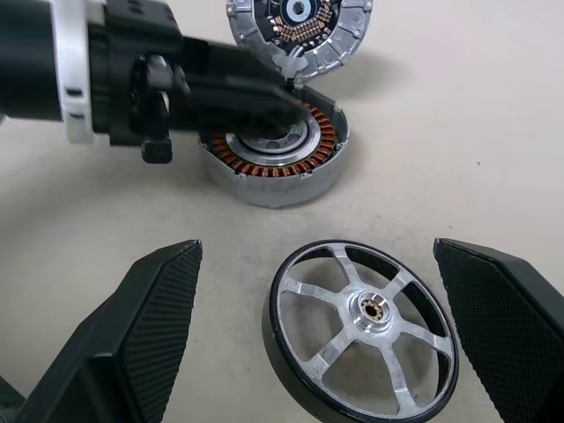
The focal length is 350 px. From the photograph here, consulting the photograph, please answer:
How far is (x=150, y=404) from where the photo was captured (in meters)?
0.067

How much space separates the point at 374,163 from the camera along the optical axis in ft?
0.746

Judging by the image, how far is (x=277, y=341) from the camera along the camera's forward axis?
0.135m

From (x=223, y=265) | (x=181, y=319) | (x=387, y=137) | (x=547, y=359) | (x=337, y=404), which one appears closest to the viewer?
(x=547, y=359)

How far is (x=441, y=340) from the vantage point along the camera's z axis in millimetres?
149

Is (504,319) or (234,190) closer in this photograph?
(504,319)

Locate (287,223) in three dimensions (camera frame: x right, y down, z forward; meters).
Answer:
(0.006, 0.006, 0.199)

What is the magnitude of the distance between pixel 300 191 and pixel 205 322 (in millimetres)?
84

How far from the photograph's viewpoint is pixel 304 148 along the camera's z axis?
202 millimetres

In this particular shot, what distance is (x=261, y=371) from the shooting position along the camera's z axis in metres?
0.151

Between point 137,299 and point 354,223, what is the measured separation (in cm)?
15.1

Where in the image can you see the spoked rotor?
(361, 328)

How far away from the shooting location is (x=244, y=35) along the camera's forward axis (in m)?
0.224

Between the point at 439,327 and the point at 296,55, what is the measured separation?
17.9 cm

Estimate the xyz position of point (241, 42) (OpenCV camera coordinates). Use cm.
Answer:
(-2.3, -11.0, 22.5)

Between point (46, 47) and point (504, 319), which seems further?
point (46, 47)

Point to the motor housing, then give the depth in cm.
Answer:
(278, 155), 19.9 cm

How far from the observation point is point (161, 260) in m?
0.080
